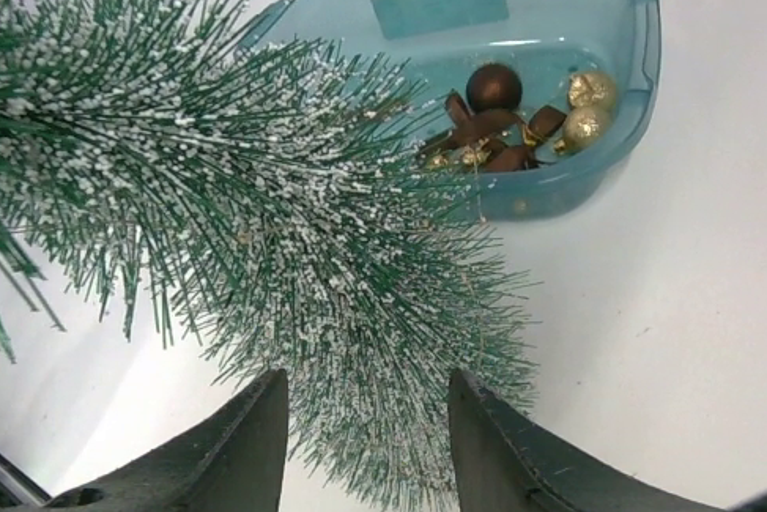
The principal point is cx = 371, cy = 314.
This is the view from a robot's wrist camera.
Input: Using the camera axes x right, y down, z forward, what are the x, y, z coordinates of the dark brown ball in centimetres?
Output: (10.4, -19.1, 51.1)
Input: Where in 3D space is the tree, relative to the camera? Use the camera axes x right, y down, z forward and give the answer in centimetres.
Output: (-4.6, -3.3, 10.7)
